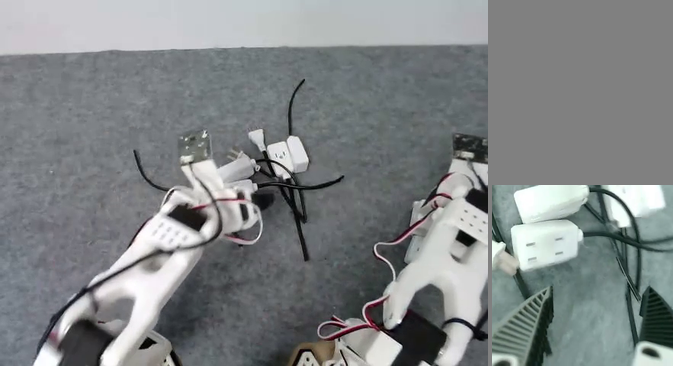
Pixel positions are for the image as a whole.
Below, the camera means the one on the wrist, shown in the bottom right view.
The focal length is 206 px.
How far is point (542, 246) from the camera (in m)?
0.14
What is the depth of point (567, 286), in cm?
16.6
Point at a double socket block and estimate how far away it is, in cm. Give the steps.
Pixel: (547, 245)
Opposite edges: (513, 249), (582, 239)
Apparent size = sqrt((582 - 513)^2 + (249 - 239)^2) = 70 px
Real size ≈ 5.1 cm
Distance = focal length * real size / apparent size = 206 * 5.1 / 70 = 15.0 cm
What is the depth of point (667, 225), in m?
0.18
